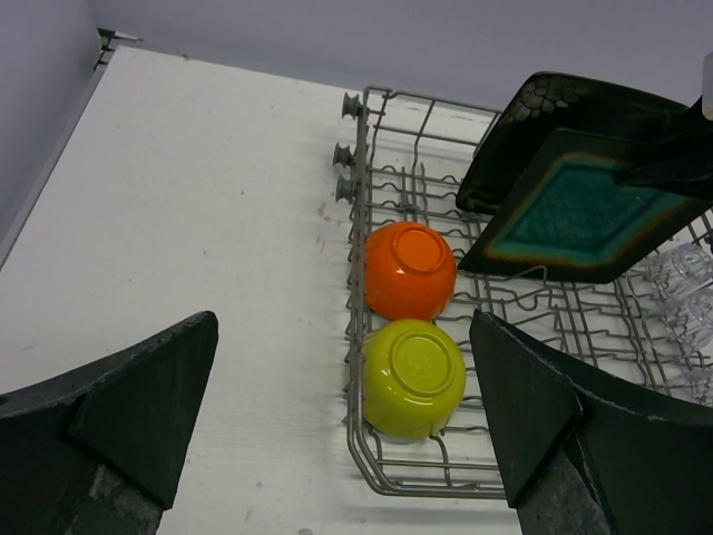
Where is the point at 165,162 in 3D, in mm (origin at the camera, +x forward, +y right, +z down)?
(511, -235, -129)

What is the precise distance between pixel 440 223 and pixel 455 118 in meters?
0.21

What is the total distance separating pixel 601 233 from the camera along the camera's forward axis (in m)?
0.46

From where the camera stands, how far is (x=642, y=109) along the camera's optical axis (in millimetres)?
414

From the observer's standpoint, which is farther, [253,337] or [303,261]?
[303,261]

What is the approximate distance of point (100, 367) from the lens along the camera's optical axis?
98 millimetres

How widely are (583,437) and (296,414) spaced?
0.35 meters

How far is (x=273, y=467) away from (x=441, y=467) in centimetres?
15.2

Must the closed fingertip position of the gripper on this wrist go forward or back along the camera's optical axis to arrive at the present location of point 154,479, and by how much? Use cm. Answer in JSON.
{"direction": "back", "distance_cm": 4.1}

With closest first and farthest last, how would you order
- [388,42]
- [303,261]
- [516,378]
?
1. [516,378]
2. [303,261]
3. [388,42]

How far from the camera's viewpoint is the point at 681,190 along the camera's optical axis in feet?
1.19

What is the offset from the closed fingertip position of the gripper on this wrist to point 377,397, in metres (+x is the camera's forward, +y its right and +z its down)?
(0.220, 0.020, 0.083)

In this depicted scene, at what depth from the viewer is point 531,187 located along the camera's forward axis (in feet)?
1.32

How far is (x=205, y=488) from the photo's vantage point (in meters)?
0.35

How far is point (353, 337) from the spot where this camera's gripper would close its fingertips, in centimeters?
24.6

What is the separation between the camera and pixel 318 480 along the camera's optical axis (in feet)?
1.22

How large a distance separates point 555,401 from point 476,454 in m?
0.36

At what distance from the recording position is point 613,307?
529mm

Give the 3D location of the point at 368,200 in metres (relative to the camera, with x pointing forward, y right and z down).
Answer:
(0.537, 0.006, -0.087)

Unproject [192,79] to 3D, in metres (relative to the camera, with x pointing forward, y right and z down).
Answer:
(0.590, -0.235, -0.262)

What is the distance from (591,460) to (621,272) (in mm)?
513

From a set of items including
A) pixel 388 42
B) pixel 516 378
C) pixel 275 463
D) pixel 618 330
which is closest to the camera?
pixel 516 378

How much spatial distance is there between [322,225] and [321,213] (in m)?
0.02

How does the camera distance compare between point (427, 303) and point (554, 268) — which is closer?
point (427, 303)

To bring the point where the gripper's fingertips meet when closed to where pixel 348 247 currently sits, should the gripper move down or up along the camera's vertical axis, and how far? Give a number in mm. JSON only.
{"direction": "up", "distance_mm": 51}

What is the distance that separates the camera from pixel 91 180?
1.570 ft

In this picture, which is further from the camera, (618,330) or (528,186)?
(618,330)
